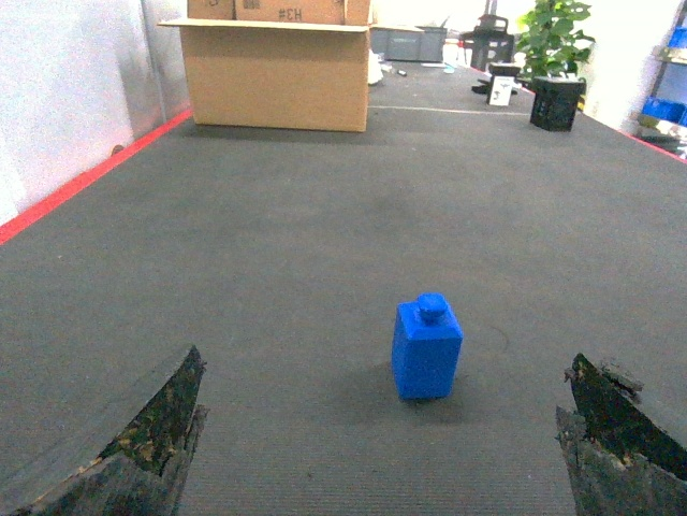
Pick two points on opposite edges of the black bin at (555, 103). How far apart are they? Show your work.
Real size ≈ 12.4 cm
Edge pixels: (533, 102), (576, 105)
Size in pixels = √((576 − 533)² + (105 − 102)²) = 43 px
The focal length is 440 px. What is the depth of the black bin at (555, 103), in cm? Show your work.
Distance from the camera = focal length × real size / size in pixels = 440 × 12.4 / 43 = 126.9 cm
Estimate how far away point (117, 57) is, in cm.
93.4
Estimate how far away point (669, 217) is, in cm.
74.3
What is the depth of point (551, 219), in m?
0.711
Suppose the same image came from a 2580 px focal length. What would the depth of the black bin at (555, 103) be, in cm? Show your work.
Distance from the camera = focal length × real size / size in pixels = 2580 × 12.4 / 43 = 744.0 cm
